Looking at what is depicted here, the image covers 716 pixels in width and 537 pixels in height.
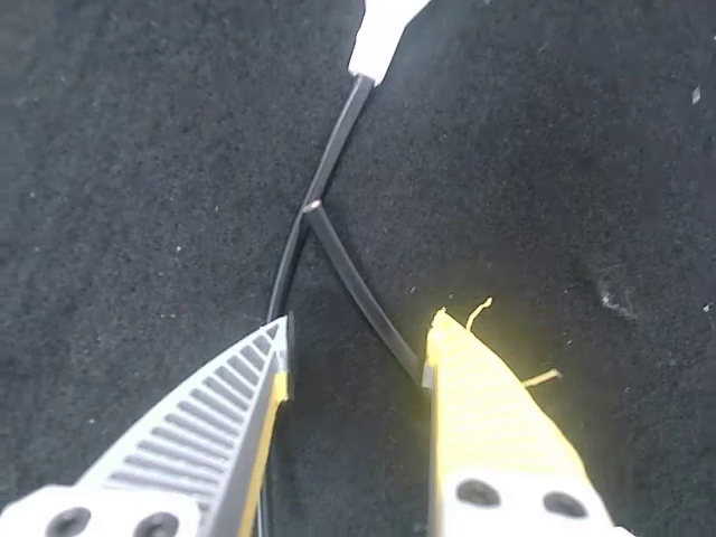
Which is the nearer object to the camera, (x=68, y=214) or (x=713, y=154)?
(x=68, y=214)

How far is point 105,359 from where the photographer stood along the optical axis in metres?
0.126

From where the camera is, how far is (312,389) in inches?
5.33

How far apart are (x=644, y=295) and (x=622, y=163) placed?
4.0cm

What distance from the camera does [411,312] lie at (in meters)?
0.140

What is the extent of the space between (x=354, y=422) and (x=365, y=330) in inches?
0.99

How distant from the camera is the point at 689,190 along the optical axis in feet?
0.509

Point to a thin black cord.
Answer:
[335, 156]

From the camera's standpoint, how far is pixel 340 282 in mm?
136

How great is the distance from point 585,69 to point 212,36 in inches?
4.10

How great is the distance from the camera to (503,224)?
0.472 ft

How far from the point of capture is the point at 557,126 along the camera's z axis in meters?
0.146

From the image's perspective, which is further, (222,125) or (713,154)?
(713,154)

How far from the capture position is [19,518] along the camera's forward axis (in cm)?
6.4

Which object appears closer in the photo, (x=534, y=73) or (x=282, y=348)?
(x=282, y=348)

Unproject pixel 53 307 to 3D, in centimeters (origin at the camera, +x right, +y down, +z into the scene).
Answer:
(-7.1, 1.1, 12.4)

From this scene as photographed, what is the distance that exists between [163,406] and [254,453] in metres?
0.018

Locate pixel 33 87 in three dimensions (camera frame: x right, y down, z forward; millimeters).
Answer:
(-74, -41, 121)
